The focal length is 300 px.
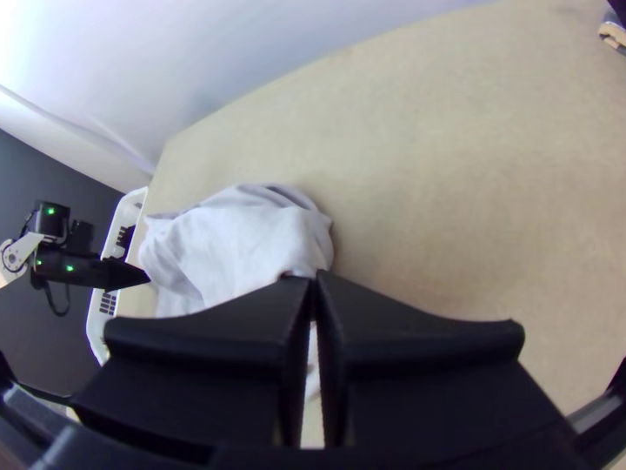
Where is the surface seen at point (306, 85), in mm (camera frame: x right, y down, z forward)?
(-10, -209, 384)

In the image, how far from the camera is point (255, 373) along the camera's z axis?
40 millimetres

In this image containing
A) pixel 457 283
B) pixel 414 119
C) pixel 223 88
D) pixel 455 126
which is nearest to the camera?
pixel 457 283

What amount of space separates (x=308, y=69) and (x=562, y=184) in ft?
1.219

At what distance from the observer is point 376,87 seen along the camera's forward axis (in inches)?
11.74

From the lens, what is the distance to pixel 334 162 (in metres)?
0.304

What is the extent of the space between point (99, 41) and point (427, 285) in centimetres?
77.0

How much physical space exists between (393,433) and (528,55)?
1.008ft

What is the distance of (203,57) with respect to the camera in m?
0.511

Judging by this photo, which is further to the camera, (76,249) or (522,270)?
(76,249)

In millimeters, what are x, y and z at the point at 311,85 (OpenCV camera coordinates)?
(-2, -204, 375)

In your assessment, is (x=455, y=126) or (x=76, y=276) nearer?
(x=455, y=126)

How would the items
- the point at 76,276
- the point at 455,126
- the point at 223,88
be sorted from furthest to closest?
the point at 223,88, the point at 76,276, the point at 455,126

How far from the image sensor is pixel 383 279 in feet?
0.760

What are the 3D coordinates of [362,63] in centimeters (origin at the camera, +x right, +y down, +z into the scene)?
(6.3, -21.2, 32.3)

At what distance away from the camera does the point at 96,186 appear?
131.5cm

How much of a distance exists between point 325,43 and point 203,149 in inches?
12.09

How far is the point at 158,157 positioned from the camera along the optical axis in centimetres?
101.2

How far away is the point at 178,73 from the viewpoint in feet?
1.841

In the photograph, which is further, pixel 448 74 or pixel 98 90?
pixel 98 90

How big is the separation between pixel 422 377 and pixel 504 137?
0.225 metres

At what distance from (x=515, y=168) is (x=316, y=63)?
324mm

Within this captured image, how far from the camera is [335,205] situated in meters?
0.287
